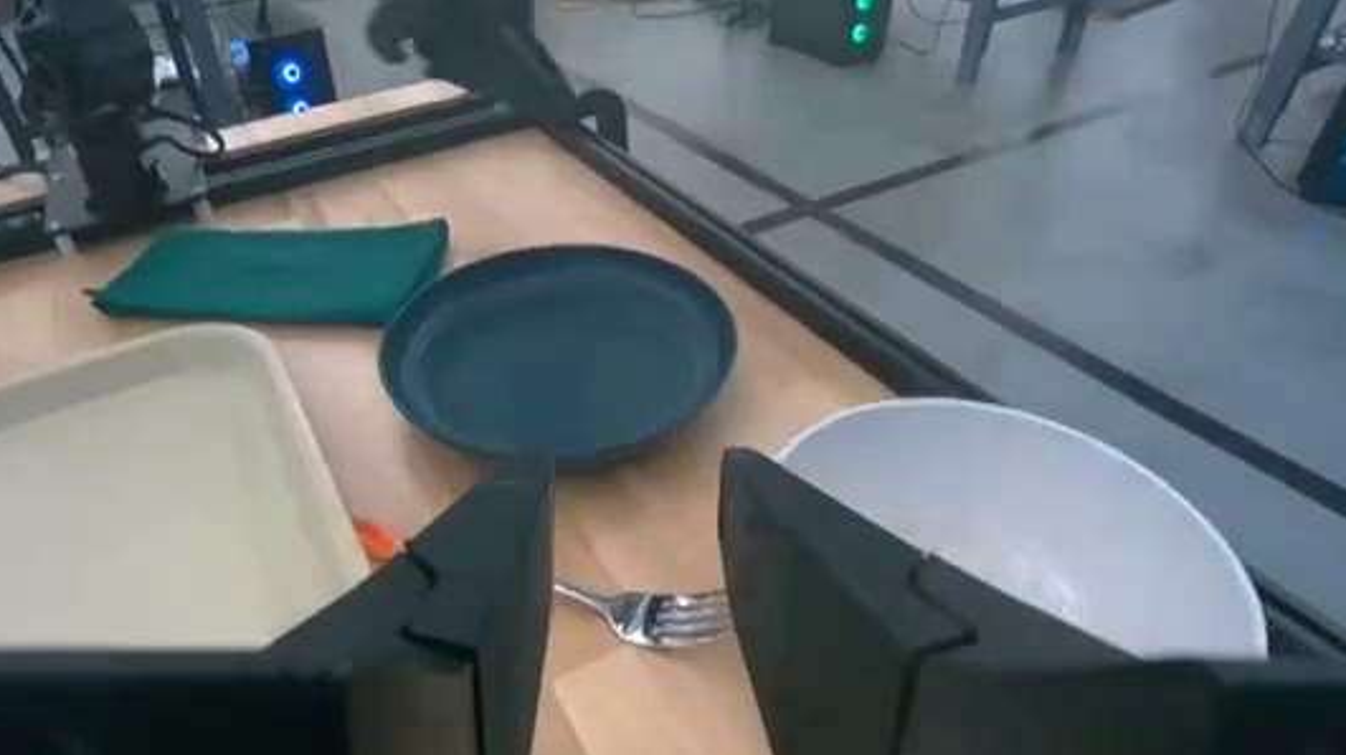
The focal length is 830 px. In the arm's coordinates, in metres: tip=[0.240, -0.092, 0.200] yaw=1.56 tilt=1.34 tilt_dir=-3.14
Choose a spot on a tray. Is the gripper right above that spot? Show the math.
Tray: pixel (89, 507)
Going straight down, the gripper lands: below the image
Gap right in the image ~ -0.268 m
Gap up in the image ~ 0.232 m
Image right, in the arm's axes = (cos(yaw), sin(yaw)) = (cos(1.56), sin(1.56)) = (0.011, 1.000)
Image up, in the arm's axes = (-sin(yaw), cos(yaw)) = (-1.000, 0.011)
Move = gap right * image right + gap up * image up = -0.268 * (0.011, 1.000) + 0.232 * (-1.000, 0.011) = (-0.235, -0.265) m
Target = tip + move = (0.240, -0.092) + (-0.235, -0.265) = (0.005, -0.357) m
Length of the move = sqrt((-0.235)**2 + (-0.265)**2) = 0.354 m
Lined up (within 0.02 m)? 0.354 >= 0.02, so no
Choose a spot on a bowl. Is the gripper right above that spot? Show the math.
Bowl: pixel (1007, 495)
Going straight down, the gripper lands: below the image
Gap right in the image ~ 0.157 m
Gap up in the image ~ 0.163 m
Image right, in the arm's axes = (cos(yaw), sin(yaw)) = (cos(1.56), sin(1.56)) = (0.011, 1.000)
Image up, in the arm's axes = (-sin(yaw), cos(yaw)) = (-1.000, 0.011)
Move = gap right * image right + gap up * image up = 0.157 * (0.011, 1.000) + 0.163 * (-1.000, 0.011) = (-0.161, 0.159) m
Target = tip + move = (0.240, -0.092) + (-0.161, 0.159) = (0.079, 0.067) m
Length of the move = sqrt((-0.161)**2 + 0.159**2) = 0.226 m
Lined up (within 0.02 m)? 0.226 >= 0.02, so no
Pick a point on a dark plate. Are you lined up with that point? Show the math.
Dark plate: pixel (558, 355)
Going straight down, the gripper lands: below the image
Gap right in the image ~ -0.024 m
Gap up in the image ~ 0.339 m
Image right, in the arm's axes = (cos(yaw), sin(yaw)) = (cos(1.56), sin(1.56)) = (0.011, 1.000)
Image up, in the arm's axes = (-sin(yaw), cos(yaw)) = (-1.000, 0.011)
Move = gap right * image right + gap up * image up = -0.024 * (0.011, 1.000) + 0.339 * (-1.000, 0.011) = (-0.339, -0.020) m
Target = tip + move = (0.240, -0.092) + (-0.339, -0.020) = (-0.099, -0.112) m
Length of the move = sqrt((-0.339)**2 + (-0.020)**2) = 0.340 m
Lined up (within 0.02 m)? 0.340 >= 0.02, so no
